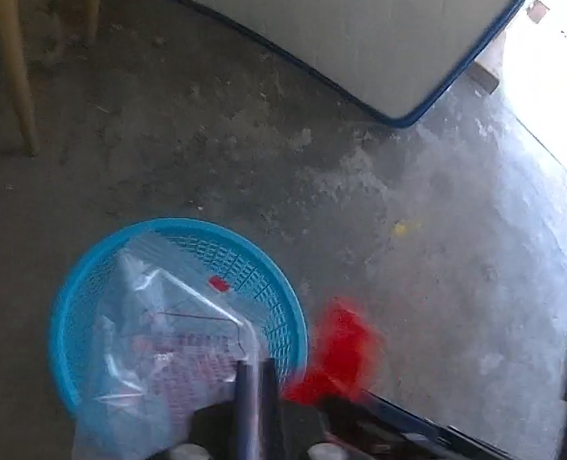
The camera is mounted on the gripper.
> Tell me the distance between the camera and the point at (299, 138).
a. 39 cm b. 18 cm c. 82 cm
c.
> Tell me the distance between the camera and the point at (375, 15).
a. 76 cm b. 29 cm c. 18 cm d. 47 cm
a.
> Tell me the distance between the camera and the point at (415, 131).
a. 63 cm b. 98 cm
b.
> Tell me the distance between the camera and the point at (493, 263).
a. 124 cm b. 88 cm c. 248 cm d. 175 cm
b.
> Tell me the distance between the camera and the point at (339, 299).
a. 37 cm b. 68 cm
b.
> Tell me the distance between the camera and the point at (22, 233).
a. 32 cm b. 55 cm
b.
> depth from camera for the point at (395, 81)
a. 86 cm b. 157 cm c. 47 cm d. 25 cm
a.
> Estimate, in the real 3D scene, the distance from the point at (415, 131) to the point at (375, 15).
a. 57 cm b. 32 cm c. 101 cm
b.
